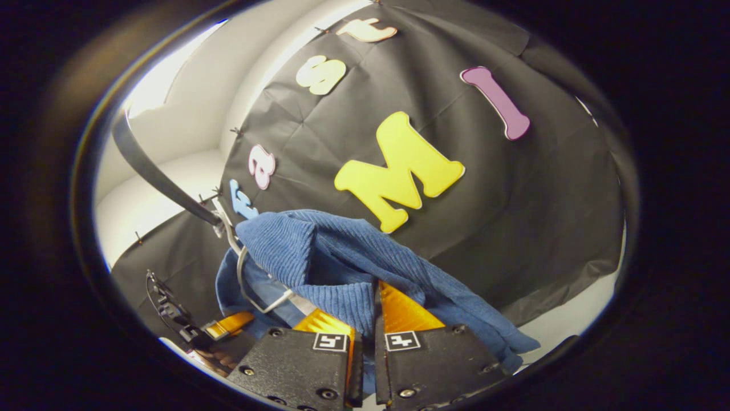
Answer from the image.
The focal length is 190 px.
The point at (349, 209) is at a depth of 65.6 centimetres.
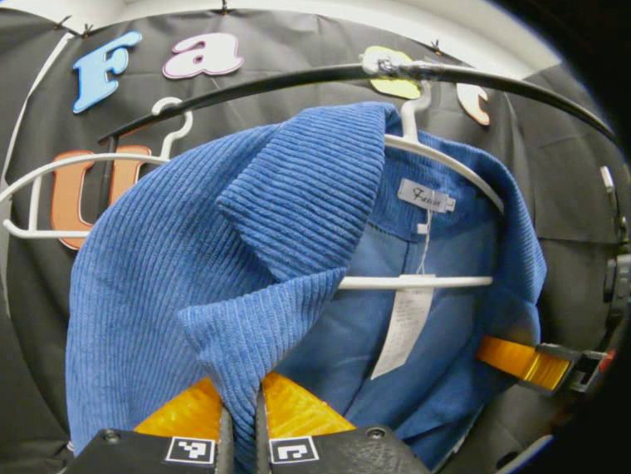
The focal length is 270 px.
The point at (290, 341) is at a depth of 9.7 centimetres.
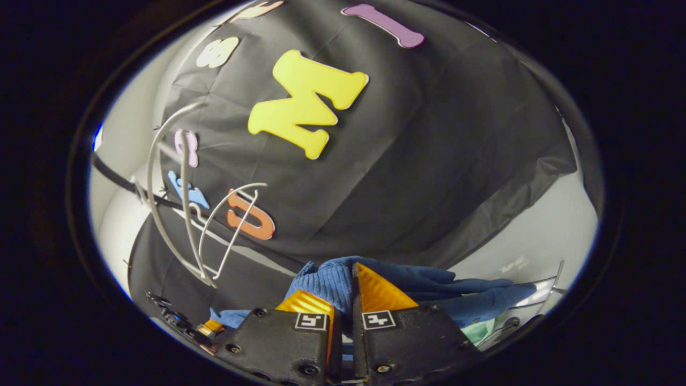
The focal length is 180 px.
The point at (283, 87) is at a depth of 40.9 centimetres.
